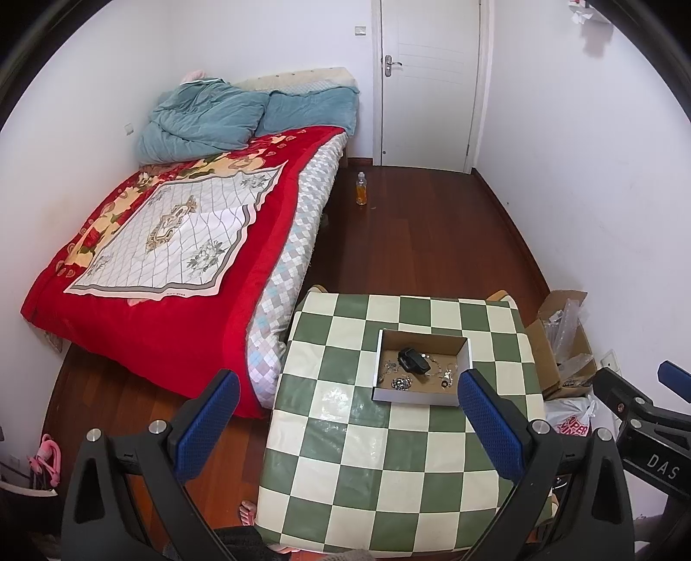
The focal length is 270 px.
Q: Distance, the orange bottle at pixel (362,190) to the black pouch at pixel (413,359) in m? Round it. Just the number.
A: 1.43
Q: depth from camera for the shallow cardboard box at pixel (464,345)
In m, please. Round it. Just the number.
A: 0.48
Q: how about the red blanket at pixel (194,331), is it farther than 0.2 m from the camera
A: Yes.
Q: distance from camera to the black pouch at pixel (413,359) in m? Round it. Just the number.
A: 0.47
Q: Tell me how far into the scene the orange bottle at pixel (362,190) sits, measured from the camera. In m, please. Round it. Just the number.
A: 1.66
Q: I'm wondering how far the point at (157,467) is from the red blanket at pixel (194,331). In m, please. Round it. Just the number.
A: 0.56
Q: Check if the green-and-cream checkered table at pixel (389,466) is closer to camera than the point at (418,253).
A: Yes.
